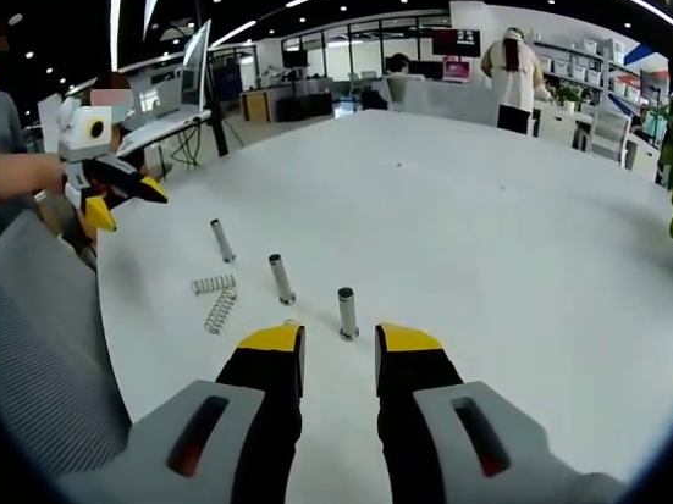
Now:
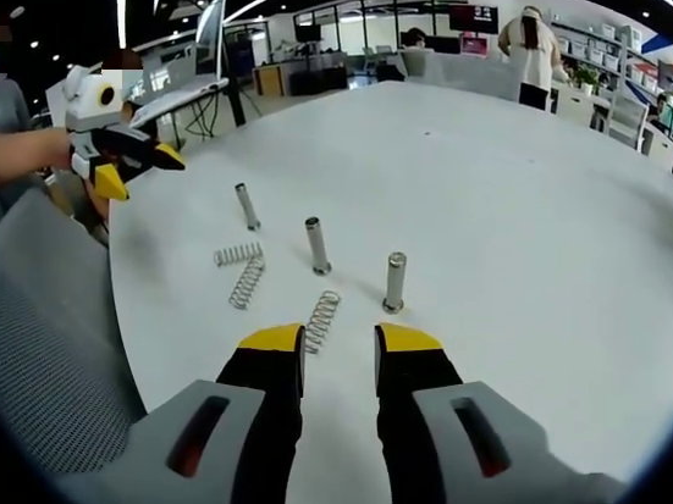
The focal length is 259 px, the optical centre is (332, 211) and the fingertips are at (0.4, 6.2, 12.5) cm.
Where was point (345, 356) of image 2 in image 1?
[318, 374]
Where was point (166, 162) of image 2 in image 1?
[150, 195]
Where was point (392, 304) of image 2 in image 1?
[348, 332]
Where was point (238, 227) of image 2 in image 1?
[215, 259]
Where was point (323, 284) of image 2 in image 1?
[288, 313]
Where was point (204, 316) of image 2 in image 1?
[182, 339]
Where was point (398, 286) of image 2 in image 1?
[351, 316]
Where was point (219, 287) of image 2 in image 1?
[195, 313]
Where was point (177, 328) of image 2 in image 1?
[159, 349]
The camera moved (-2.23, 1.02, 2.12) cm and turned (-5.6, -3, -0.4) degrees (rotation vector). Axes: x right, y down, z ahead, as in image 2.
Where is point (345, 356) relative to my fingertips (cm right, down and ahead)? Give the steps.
Same point in image 1: (318, 374)
Lens distortion: too large to triangulate
Estimated depth ~ 16.1 cm
Right of the camera ~ 0.9 cm
Down from the camera ~ 10.2 cm
From the fingertips = (right, down, depth) - fingertips = (0.9, 10.2, 16.1) - (0.4, 6.2, 12.5) = (0.5, 4.0, 3.6) cm
Would closing now pinch that exact spot? no
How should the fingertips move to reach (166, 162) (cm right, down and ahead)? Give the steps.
Same point in image 1: (150, 195)
Lens distortion: too large to triangulate
Estimated depth ~ 25.5 cm
Right of the camera ~ -19.4 cm
Down from the camera ~ -5.7 cm
From the fingertips = (right, down, depth) - fingertips = (-19.4, -5.7, 25.5) - (0.4, 6.2, 12.5) = (-19.8, -11.9, 13.0) cm
Would closing now pinch that exact spot? no
